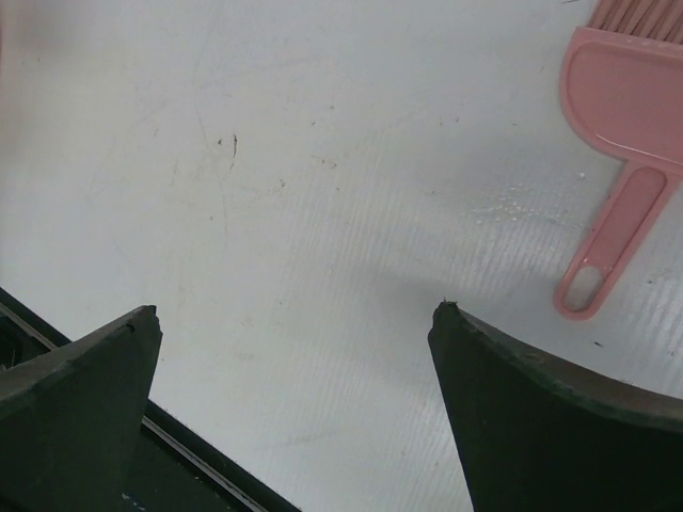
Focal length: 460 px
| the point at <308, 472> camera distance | 12.5 inches |
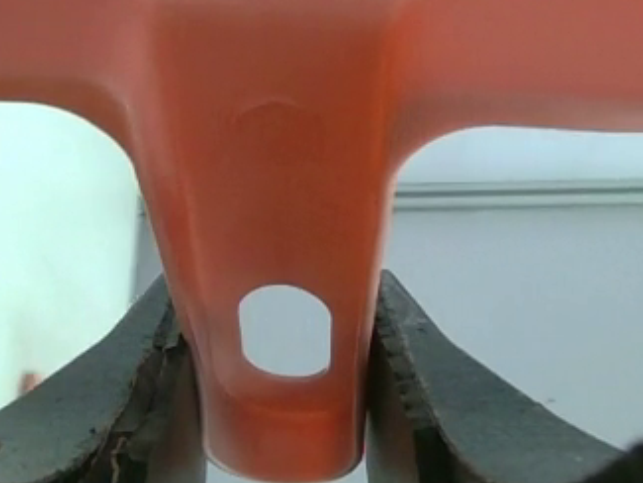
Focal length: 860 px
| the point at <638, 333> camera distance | 40.4 inches |
